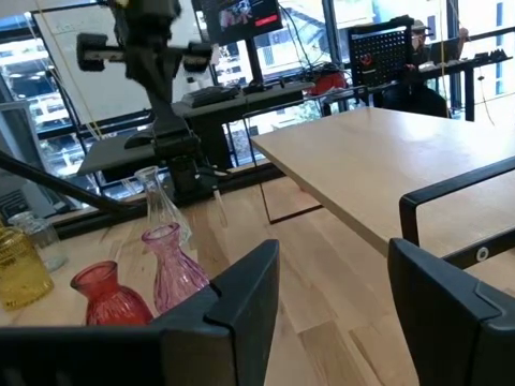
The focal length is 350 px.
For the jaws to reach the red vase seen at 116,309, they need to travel 17.0 cm left, 14.0 cm down and 14.5 cm forward.
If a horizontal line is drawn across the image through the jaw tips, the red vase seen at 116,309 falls below it.
